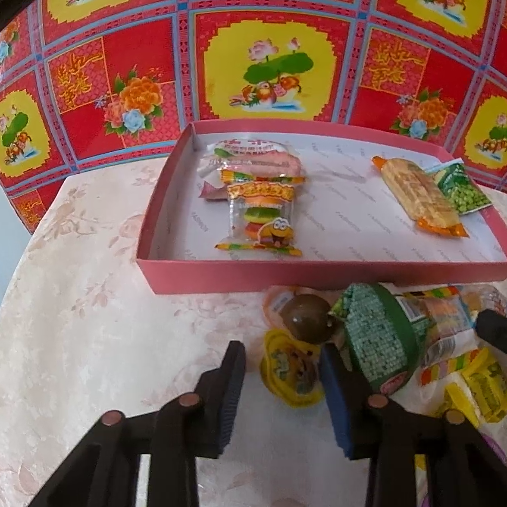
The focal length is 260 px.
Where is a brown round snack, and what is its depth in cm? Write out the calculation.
Position in the image: (305, 317)
Edges: (289, 298), (330, 338)
Size in pixels = sqrt((330 - 289)**2 + (338 - 298)**2) = 57 px
Physical size ~ 2.9 cm
Depth = focal length * physical size / size in pixels = 260 * 2.9 / 57 = 13.2 cm
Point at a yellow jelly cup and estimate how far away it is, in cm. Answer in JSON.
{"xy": [291, 369], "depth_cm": 10.9}
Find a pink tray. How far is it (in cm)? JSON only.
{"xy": [326, 274], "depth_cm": 13.6}
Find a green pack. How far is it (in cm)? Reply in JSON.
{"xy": [377, 336], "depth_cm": 10.7}
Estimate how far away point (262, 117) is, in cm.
21.6
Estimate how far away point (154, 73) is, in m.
0.156
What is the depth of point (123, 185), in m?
0.199
